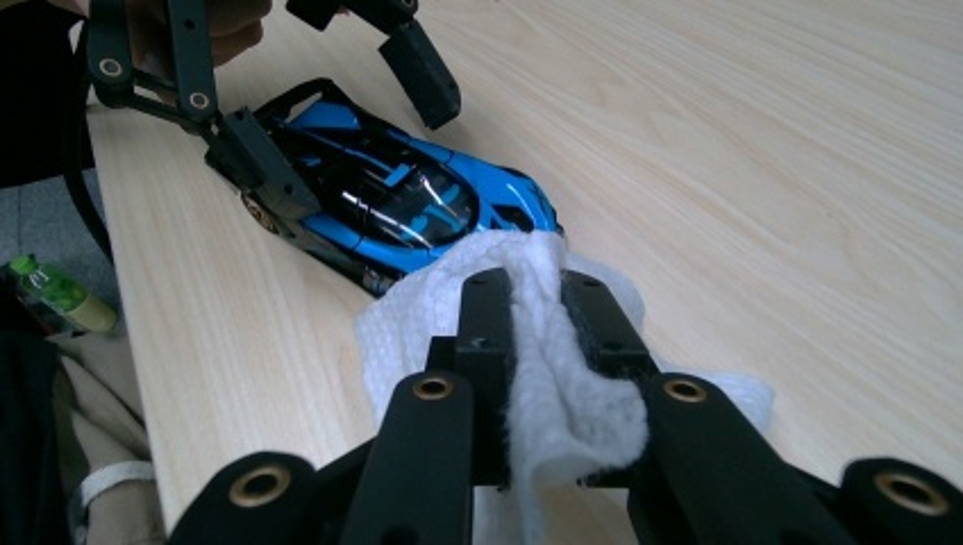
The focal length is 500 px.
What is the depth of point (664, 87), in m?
0.258
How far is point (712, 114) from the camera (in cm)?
24.0
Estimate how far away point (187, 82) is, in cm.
15.1
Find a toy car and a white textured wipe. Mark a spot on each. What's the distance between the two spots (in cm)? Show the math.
Toy car: pixel (405, 194), depth ≈ 18.7 cm
White textured wipe: pixel (575, 412), depth ≈ 7.4 cm
Gap across the image ≈ 6.6 cm
Depth gap = 18.7 - 7.4 = 11.3 cm
Total distance = √(gap across the image² + depth gap²) = √(6.6² + 11.3²) = 13.1 cm
